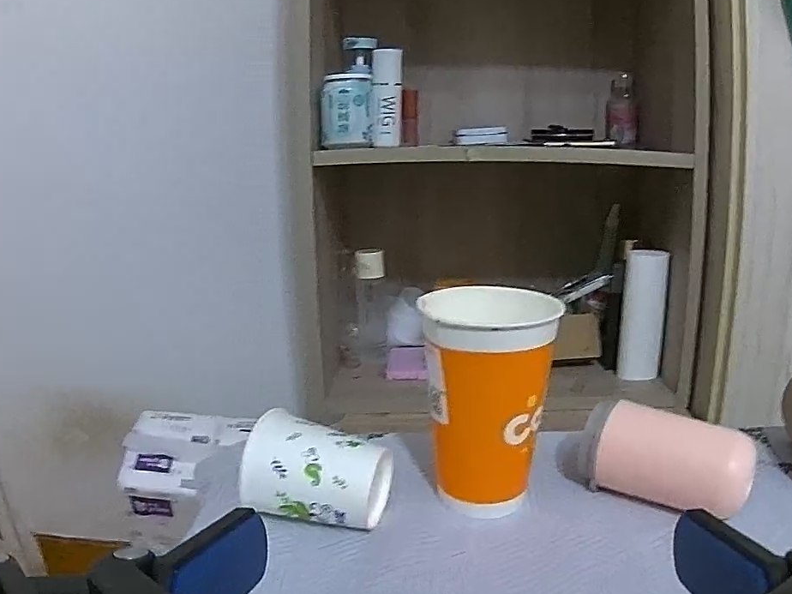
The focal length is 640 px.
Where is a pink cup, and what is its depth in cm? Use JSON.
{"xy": [666, 467], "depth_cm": 39.3}
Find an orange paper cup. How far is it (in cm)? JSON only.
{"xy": [490, 403], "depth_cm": 36.7}
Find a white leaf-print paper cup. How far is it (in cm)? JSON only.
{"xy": [315, 471], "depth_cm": 36.4}
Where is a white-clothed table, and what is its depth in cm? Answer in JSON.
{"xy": [473, 591], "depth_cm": 33.4}
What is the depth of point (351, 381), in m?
0.869
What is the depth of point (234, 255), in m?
1.077
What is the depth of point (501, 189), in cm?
97.7
